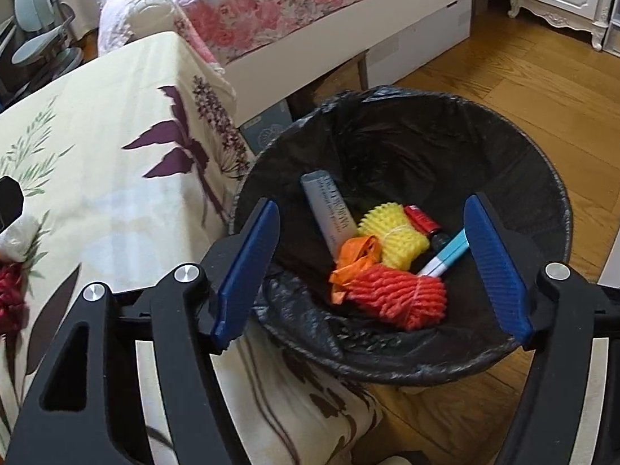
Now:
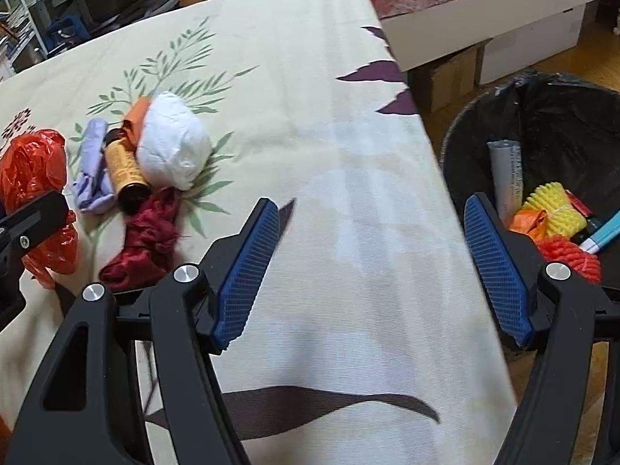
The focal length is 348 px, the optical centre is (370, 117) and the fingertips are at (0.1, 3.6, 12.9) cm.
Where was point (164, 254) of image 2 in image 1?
[15, 314]
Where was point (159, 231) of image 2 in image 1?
[11, 296]
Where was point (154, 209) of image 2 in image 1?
[6, 278]
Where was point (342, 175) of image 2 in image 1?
[110, 240]
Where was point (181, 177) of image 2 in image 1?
[13, 252]
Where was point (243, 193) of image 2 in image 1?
[53, 261]
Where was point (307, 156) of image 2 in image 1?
[90, 225]
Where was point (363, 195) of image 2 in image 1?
[121, 257]
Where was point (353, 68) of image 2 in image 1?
[137, 134]
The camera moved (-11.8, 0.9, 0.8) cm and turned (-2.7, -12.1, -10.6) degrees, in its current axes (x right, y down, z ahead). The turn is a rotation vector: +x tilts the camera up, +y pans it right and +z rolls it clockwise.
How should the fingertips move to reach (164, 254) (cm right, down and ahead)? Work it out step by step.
Same point in image 1: (15, 314)
Lens distortion: too large to triangulate
Depth ≈ 13.3 cm
Right of the camera ≈ -9.7 cm
Down from the camera ≈ 6.4 cm
From the fingertips = (right, down, depth) - fingertips = (-9.7, 6.4, 13.3) - (0.1, 3.6, 12.9) = (-9.8, 2.8, 0.4) cm
Is that point where the fingertips would close? no
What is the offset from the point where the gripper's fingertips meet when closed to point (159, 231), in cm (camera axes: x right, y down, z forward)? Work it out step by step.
Same point in image 1: (11, 296)
Lens distortion: too large to triangulate
Depth ≈ 13.7 cm
Right of the camera ≈ -10.0 cm
Down from the camera ≈ 5.4 cm
From the fingertips = (right, down, depth) - fingertips = (-10.0, 5.4, 13.7) - (0.1, 3.6, 12.9) = (-10.1, 1.8, 0.8) cm
Is that point where the fingertips would close? no
